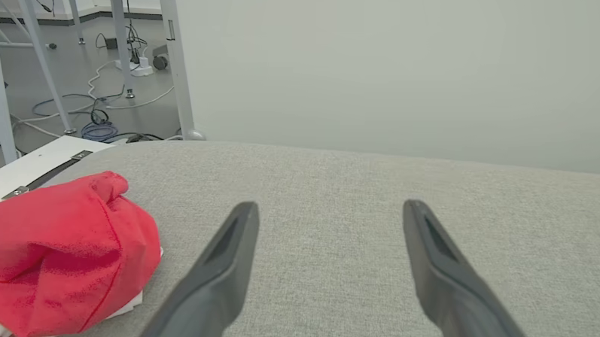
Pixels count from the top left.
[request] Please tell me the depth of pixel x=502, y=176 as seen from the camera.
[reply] 41.8 centimetres
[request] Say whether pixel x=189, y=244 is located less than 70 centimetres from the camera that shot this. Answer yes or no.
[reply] yes
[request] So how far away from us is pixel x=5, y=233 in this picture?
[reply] 21.0 centimetres
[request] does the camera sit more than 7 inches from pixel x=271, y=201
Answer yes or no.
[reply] yes
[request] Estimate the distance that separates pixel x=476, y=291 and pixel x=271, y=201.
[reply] 29.3 centimetres
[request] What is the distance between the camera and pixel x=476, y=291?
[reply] 7.0 centimetres
